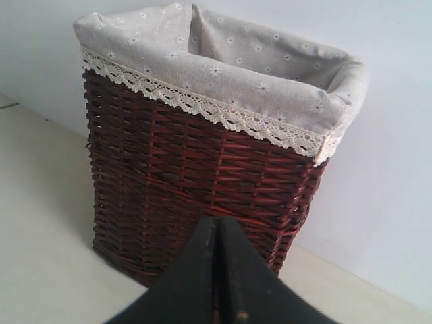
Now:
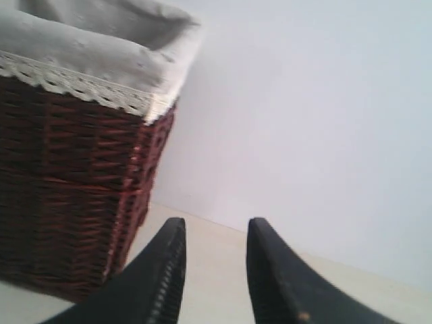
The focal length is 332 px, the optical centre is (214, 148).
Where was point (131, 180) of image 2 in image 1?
[289, 220]
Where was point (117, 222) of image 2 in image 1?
[270, 260]
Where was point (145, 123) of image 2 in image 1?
[313, 164]
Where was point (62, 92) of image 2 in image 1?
[238, 130]
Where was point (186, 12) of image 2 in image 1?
[343, 51]
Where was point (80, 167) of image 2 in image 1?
[242, 201]
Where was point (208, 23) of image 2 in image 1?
[369, 60]
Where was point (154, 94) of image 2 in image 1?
[327, 136]
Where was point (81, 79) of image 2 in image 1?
[257, 119]
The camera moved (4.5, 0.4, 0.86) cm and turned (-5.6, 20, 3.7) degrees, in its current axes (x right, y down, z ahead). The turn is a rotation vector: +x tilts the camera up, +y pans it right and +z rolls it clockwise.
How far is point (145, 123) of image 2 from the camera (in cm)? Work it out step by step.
Same point in image 1: (313, 164)
Lens distortion: small
Corrected for the turn = (313, 164) rotated by (5.6, -20, -3.7) degrees = (194, 129)
Shift in x = 194 - 145 = 49 px
Pixels from centre = 194 - 214 = -20 px
Depth = (focal length * move right - pixels from centre * move ahead) / shift = (332 * 4.5 - (-20) * 0.86) / 49 = (1494 - (-17.2)) / 49 = 1511.2 / 49 = 30.8 cm
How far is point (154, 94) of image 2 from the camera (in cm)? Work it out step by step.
Same point in image 1: (327, 136)
Lens distortion: small
Corrected for the turn = (327, 136) rotated by (5.6, -20, -3.7) degrees = (205, 101)
Shift in x = 205 - 154 = 51 px
Pixels from centre = 205 - 214 = -9 px
Depth = (focal length * move right - pixels from centre * move ahead) / shift = (332 * 4.5 - (-9) * 0.86) / 51 = (1494 - (-7.74)) / 51 = 1501.74 / 51 = 29.4 cm
